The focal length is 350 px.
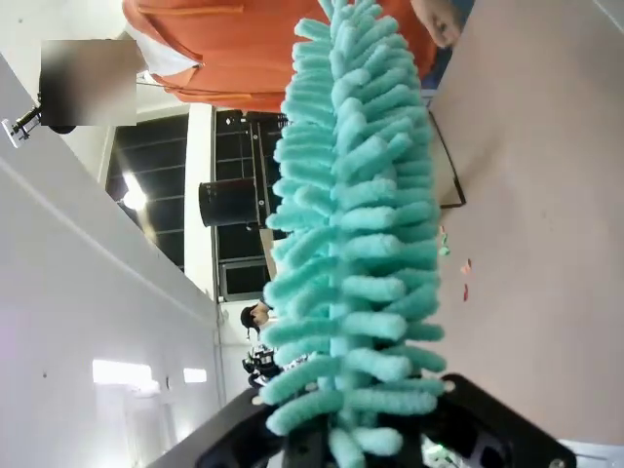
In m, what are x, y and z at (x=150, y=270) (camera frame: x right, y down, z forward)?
(-1.677, 0.308, 3.362)

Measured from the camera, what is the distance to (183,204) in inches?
222.77

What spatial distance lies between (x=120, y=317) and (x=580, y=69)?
314.2cm

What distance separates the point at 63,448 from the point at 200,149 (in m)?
5.27

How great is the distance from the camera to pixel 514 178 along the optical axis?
412 millimetres

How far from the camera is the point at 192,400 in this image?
152.12 inches

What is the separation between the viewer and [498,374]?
48.0 centimetres

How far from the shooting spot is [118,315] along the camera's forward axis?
2.60m

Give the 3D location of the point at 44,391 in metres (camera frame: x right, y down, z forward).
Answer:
(-1.567, 0.880, 1.478)

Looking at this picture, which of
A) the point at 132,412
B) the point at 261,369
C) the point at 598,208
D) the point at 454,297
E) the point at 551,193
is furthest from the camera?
the point at 132,412

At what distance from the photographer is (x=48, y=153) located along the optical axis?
1.82 meters

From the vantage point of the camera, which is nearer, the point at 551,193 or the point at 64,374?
the point at 551,193

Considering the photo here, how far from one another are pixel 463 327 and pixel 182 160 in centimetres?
605.3

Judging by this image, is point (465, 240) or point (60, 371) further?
point (60, 371)

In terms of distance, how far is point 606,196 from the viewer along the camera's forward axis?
0.26m

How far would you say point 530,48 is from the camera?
31.8 centimetres

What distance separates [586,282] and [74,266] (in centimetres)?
265.9
